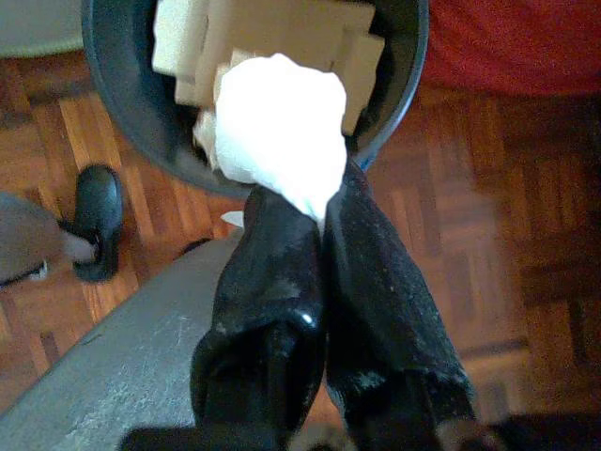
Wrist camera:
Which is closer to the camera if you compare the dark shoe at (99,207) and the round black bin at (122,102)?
The round black bin is the nearer one.
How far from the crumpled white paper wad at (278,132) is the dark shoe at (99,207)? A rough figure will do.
Close to 64 cm.
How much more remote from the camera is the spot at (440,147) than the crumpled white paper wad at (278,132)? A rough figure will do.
Estimated 59 cm.
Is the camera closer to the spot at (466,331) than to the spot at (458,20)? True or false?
False.
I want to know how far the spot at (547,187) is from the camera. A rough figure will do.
Estimated at 66 cm.
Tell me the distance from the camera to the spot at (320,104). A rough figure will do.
About 7 cm from the camera.
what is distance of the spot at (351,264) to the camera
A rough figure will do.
Around 6 cm.
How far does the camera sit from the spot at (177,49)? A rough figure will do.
44 cm from the camera.
